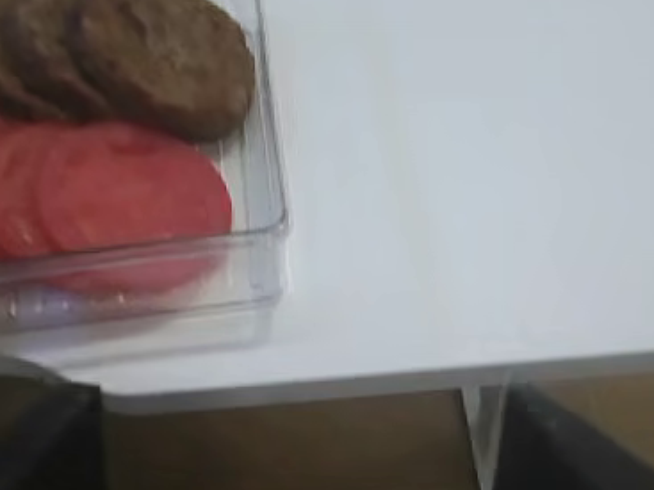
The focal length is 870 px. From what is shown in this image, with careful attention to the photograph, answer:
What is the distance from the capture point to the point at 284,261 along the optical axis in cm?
35.9

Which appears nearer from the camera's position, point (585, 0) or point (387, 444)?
point (585, 0)

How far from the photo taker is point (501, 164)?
0.389 meters

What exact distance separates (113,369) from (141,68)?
0.129m

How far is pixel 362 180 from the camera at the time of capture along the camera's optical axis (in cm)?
38.6

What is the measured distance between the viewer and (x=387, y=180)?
386mm

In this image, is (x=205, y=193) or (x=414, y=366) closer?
(x=414, y=366)

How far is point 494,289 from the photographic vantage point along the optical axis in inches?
13.67

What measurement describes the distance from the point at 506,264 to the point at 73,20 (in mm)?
210

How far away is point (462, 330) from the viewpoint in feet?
1.103

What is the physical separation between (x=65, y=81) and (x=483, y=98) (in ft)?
0.624

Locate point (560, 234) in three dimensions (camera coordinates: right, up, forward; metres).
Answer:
(0.096, 0.004, 0.363)

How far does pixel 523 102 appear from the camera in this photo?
0.412m

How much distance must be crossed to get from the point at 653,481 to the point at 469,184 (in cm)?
29.8

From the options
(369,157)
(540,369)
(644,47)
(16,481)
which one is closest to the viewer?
(16,481)

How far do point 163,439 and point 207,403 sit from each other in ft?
2.988

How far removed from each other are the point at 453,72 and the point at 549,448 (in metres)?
0.348

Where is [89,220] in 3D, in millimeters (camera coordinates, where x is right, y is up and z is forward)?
(-91, 10, 332)

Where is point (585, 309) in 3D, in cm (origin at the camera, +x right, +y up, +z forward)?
(10.0, -2.5, 34.0)

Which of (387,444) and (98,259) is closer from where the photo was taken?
(98,259)

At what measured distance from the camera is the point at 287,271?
1.171ft

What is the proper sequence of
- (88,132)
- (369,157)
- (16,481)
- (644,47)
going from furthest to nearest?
(644,47)
(369,157)
(88,132)
(16,481)

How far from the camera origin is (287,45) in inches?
17.56
